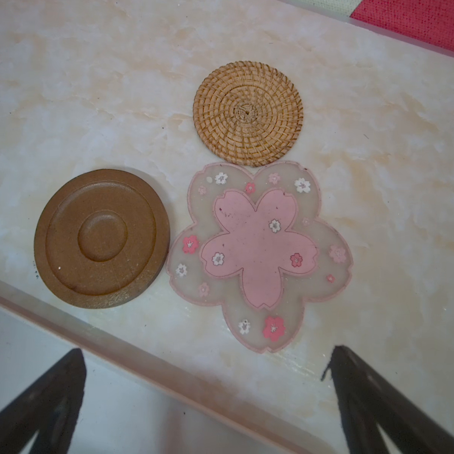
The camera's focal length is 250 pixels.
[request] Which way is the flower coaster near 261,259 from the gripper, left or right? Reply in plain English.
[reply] In the photo, the flower coaster near 261,259 is found to the right of the gripper.
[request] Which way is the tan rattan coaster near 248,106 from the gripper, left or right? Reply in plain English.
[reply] In the photo, the tan rattan coaster near 248,106 is found to the right of the gripper.
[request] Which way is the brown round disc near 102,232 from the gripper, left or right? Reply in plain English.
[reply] In the photo, the brown round disc near 102,232 is found to the left of the gripper.
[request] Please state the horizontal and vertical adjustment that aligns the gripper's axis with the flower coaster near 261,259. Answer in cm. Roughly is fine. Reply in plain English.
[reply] To center the flower coaster near 261,259 on the tool axis, the gripper moves 5cm right and 4cm down.
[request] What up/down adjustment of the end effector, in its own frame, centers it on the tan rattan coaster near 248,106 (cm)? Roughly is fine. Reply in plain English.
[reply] In the tool frame, the vertical correction needed to align with the tan rattan coaster near 248,106 is 7cm up.
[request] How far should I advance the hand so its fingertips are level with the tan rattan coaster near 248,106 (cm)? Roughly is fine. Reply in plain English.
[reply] Projected onto the approach axis, the distance from the fingertips to the tan rattan coaster near 248,106 comes to 21cm.
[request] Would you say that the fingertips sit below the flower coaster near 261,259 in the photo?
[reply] Yes.
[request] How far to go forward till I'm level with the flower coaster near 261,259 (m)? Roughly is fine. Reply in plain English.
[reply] The flower coaster near 261,259 lies ahead of the gripper tips, along the gripper axis, by 0.12m.
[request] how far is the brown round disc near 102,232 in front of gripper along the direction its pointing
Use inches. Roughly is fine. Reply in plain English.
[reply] In the pointing direction, the distance still to close between the jaws and the brown round disc near 102,232 is 5in.
